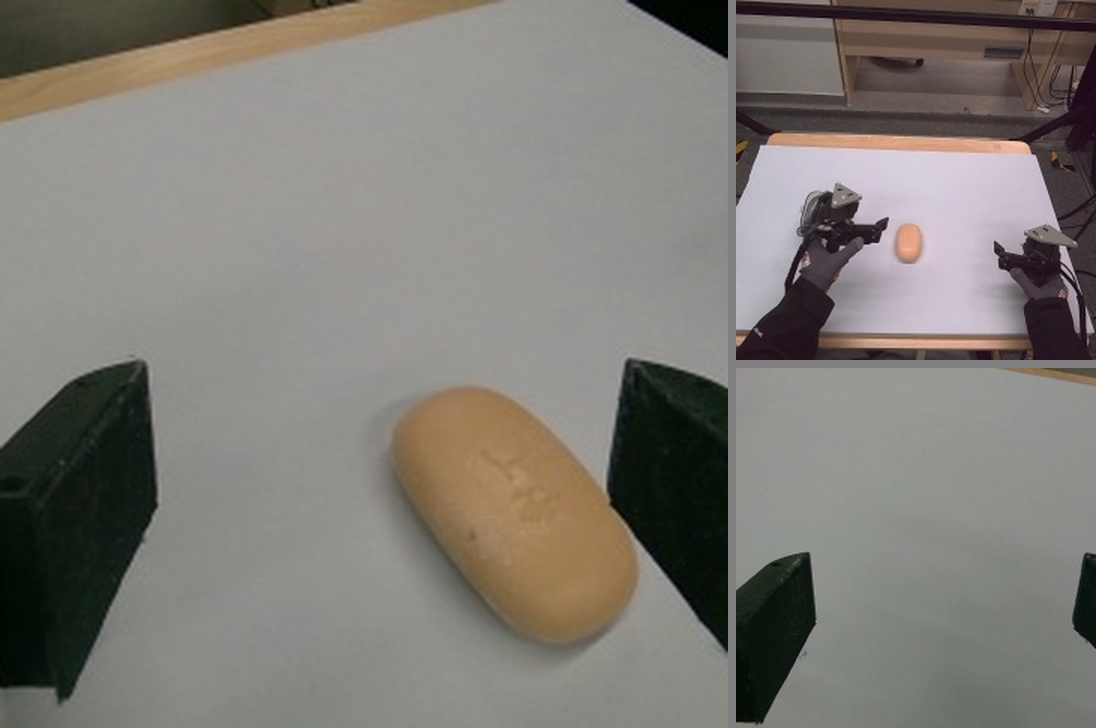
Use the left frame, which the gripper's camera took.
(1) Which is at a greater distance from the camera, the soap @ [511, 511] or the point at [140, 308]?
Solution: point at [140, 308]
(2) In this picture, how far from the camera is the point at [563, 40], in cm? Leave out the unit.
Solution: 46.0
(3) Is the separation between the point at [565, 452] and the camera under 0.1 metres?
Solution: No.
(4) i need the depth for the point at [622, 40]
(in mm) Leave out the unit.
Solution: 470
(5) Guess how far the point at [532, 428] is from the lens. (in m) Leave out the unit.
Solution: 0.230
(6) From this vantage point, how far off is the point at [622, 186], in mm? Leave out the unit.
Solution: 365
